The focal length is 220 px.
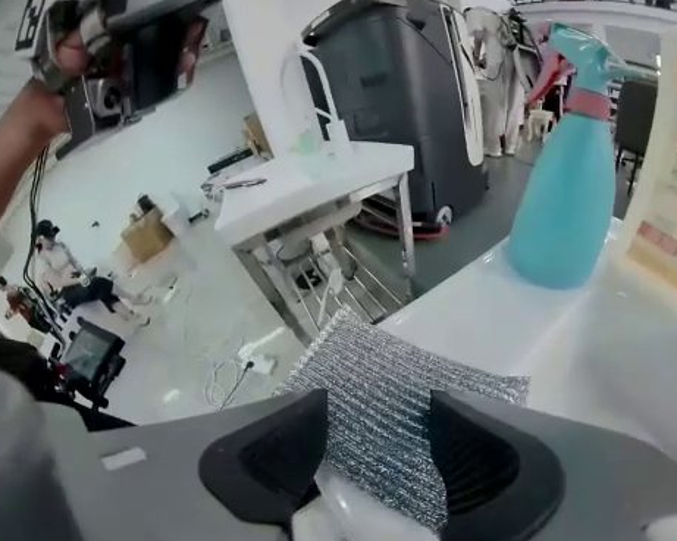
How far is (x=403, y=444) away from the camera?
101 mm

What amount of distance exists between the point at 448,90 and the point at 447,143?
8.94 inches

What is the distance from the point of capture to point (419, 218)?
0.99 metres

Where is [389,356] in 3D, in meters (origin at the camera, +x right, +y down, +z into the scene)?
(0.034, 0.059, 0.142)

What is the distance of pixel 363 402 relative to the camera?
0.13 meters

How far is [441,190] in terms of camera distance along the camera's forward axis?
89.6 cm

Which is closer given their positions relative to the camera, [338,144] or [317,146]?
[338,144]

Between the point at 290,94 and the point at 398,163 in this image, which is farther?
the point at 290,94

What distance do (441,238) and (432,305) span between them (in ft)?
3.03

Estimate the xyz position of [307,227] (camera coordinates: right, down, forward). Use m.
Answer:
(-0.074, -0.102, 0.525)

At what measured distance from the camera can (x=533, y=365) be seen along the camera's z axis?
0.346 ft

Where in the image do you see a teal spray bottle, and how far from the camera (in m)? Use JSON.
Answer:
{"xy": [571, 191], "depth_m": 0.097}

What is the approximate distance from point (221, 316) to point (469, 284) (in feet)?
5.63

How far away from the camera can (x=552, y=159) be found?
0.10 meters

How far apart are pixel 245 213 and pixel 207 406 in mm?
1197

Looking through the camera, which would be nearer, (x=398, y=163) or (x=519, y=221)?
(x=519, y=221)

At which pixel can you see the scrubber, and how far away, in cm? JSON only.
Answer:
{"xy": [392, 399], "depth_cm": 12.1}

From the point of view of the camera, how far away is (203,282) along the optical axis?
1.97 meters

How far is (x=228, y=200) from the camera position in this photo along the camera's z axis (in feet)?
2.10

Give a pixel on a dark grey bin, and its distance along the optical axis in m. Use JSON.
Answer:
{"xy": [392, 91], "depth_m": 0.690}
